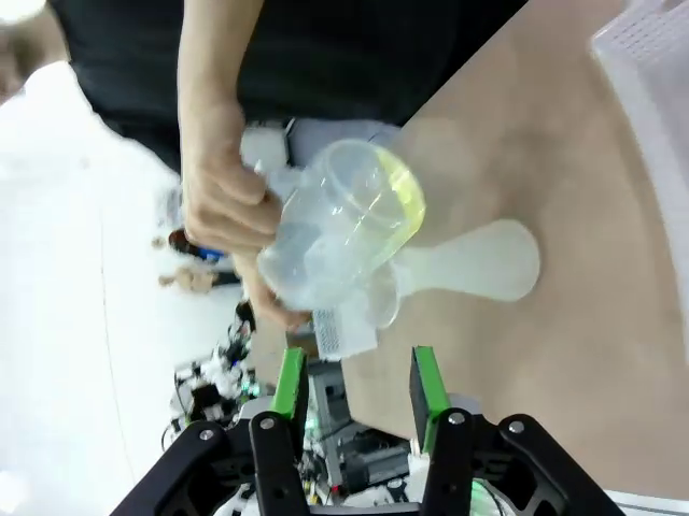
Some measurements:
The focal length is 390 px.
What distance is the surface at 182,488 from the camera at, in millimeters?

about 78 mm

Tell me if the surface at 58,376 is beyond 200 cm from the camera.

yes

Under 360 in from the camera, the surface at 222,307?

yes

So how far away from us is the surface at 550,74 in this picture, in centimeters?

about 37.5 cm

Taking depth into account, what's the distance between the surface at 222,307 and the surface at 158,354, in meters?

about 0.972 m

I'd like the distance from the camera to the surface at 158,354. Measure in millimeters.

about 4075 mm

